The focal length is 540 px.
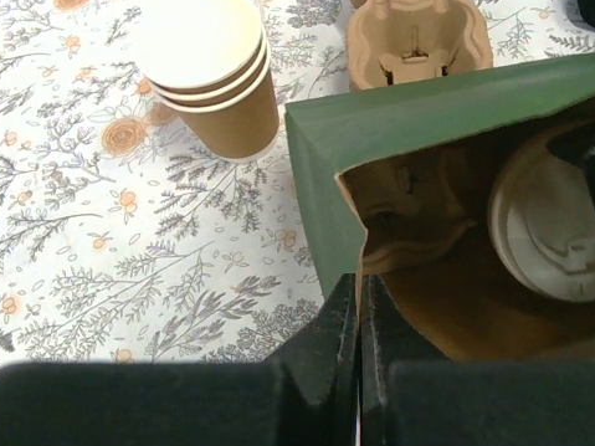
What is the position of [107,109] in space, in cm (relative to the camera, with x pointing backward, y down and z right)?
(-51.1, -10.3, -17.1)

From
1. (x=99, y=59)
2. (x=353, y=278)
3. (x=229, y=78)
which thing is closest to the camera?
(x=353, y=278)

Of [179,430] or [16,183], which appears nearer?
[179,430]

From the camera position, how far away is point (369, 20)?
41.2 centimetres

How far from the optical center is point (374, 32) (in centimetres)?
41.9

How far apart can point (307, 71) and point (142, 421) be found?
0.477 meters

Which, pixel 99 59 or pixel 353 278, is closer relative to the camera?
pixel 353 278

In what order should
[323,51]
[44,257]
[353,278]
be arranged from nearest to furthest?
[353,278]
[44,257]
[323,51]

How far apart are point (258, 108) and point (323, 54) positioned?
128 mm

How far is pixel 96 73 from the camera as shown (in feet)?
1.751

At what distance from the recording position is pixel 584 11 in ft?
1.438

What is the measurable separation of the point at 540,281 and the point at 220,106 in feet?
0.771

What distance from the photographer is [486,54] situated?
36.9cm

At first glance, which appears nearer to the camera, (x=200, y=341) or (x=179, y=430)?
(x=179, y=430)

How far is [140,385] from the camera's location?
1.39 inches

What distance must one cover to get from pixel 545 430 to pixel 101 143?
1.668ft

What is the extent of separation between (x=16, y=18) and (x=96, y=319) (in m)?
0.358

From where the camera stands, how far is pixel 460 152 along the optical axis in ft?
1.057

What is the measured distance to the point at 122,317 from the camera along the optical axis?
16.54 inches

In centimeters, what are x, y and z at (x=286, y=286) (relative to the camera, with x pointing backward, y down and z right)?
(-40.3, 4.7, -0.7)

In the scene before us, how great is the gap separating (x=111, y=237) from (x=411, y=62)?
11.09 inches

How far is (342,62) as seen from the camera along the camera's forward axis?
0.484 metres

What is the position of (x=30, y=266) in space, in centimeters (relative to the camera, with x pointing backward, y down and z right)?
(-45.6, 3.4, -20.9)
